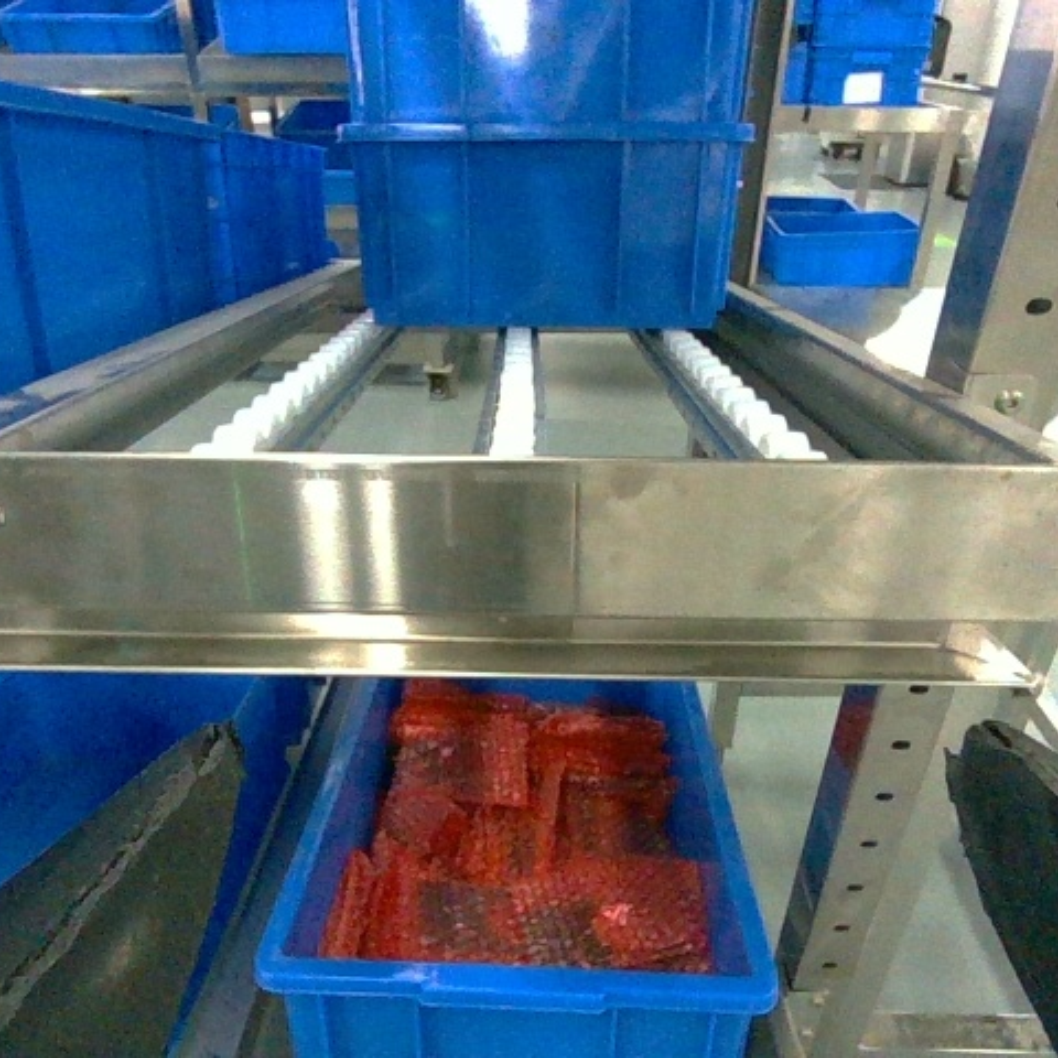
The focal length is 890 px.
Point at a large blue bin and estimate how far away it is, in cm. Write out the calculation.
Position in the image: (552, 225)
Opposite edges: (360, 225), (730, 225)
Span in pixels = 730 − 360 = 370 px
Real span ≈ 31.9 cm
Depth = focal length × real span ÷ span in pixels = 890 × 31.9 ÷ 370 = 76.7 cm
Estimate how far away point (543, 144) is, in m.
0.73
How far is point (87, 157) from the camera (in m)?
0.56
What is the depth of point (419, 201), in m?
0.76
